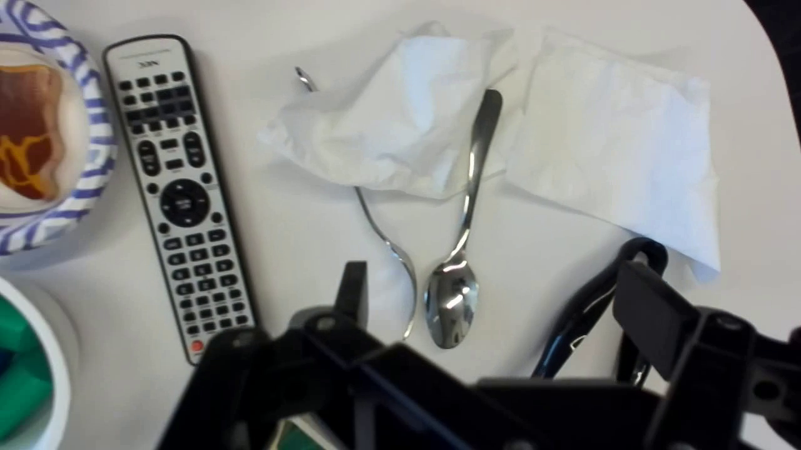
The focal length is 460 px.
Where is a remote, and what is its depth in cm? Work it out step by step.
Position in the image: (148, 60)
Opposite edges: (144, 206), (223, 186)
Size in the image = √((223 − 144)² + (206 − 186)²) = 81 px
Actual size ≈ 4.9 cm
Distance = focal length × actual size ÷ size in the image = 460 × 4.9 ÷ 81 = 27.8 cm
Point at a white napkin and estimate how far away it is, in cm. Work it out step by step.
Position in the image: (610, 157)
Opposite edges: (525, 115), (717, 178)
Size in the image = √((717 − 525)² + (178 − 115)²) = 202 px
Actual size ≈ 14.8 cm
Distance = focal length × actual size ÷ size in the image = 460 × 14.8 ÷ 202 = 33.7 cm
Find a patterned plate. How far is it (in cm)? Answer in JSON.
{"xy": [32, 30], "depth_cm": 25.2}
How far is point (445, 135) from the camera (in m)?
0.279
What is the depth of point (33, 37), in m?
0.259
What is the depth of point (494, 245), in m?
0.326
